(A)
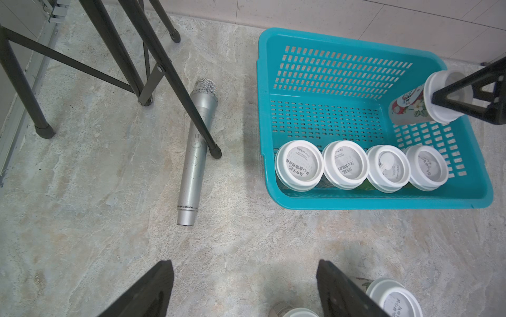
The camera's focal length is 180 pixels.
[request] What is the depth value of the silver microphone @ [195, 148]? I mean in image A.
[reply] ~28.0 centimeters
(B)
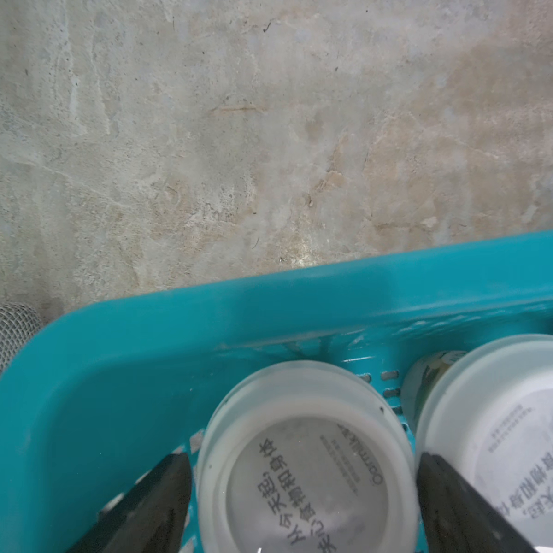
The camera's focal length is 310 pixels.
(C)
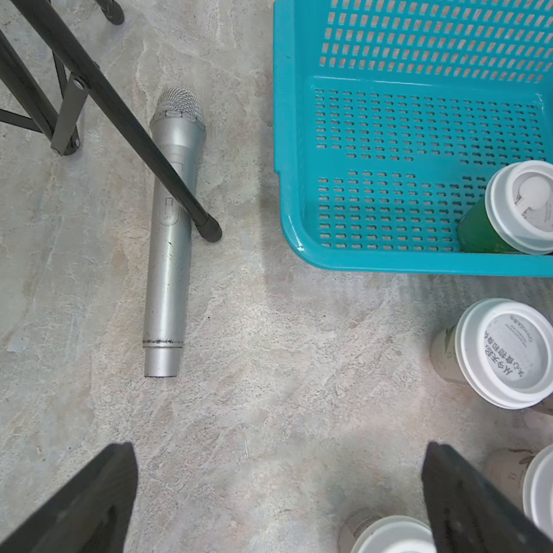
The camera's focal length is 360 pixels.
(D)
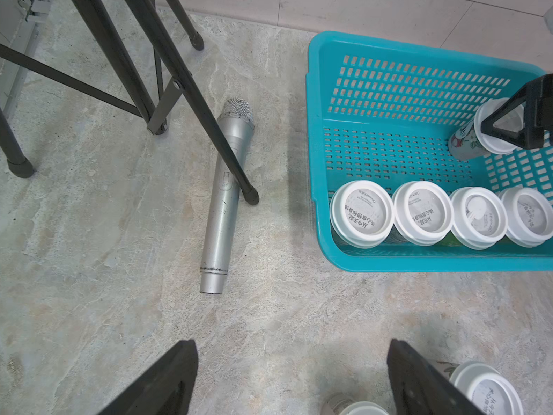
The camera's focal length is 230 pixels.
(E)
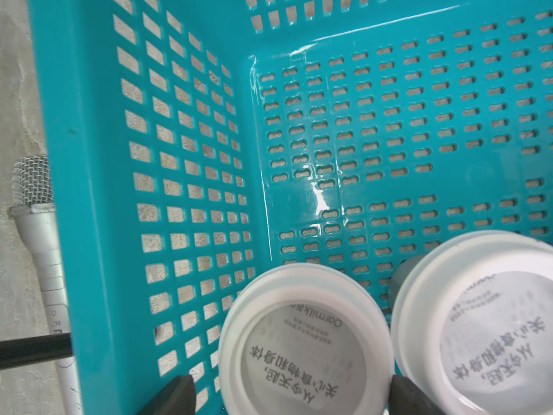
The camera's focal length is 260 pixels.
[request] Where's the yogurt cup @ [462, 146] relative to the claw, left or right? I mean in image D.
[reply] right
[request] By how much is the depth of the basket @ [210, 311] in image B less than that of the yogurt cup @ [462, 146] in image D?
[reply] 29.5 centimeters
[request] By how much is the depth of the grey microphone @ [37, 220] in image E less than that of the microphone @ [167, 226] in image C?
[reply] 14.5 centimeters
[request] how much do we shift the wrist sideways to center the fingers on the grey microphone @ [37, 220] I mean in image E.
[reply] left 14.6 centimeters
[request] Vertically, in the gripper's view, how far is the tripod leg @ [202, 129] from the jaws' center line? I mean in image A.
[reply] up 1.6 centimeters
